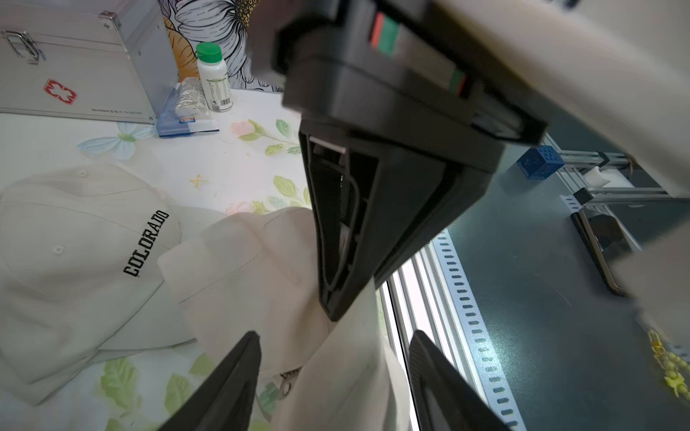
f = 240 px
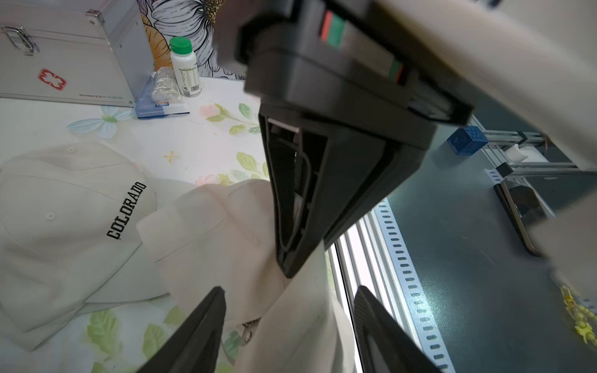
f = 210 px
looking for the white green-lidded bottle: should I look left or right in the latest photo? left
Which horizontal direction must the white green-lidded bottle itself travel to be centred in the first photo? right
